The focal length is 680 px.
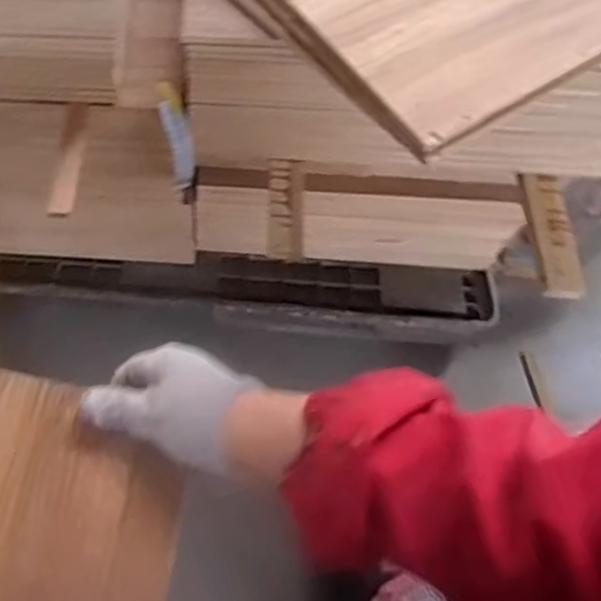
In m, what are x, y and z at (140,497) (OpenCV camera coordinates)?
(-0.109, 0.128, 0.466)

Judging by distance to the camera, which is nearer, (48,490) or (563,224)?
(48,490)

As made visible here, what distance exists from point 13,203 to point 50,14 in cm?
53.3

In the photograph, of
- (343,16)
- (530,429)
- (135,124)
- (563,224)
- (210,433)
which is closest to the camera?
(530,429)

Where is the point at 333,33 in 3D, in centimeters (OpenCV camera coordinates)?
(3.5, -28.6, 70.7)

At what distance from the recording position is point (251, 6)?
748 mm

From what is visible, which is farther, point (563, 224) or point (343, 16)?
point (563, 224)

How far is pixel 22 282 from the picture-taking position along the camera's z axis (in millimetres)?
1229

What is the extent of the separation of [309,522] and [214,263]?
0.92m

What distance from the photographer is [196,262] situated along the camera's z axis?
4.207ft

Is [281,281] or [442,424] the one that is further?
[281,281]

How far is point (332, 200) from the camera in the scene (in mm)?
1254

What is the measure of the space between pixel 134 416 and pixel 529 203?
2.361ft

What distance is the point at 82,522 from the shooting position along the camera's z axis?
0.45m

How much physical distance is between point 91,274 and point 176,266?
16.6 centimetres

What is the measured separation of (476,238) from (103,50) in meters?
0.75

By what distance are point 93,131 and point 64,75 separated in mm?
82

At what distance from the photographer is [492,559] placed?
0.36 m

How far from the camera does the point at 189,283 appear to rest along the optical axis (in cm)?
129.6

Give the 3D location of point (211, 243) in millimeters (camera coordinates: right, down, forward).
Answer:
(-172, -110, 1278)

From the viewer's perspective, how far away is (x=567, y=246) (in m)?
0.98

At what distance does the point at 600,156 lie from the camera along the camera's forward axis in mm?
956

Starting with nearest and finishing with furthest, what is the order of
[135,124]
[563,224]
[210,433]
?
[210,433] → [135,124] → [563,224]
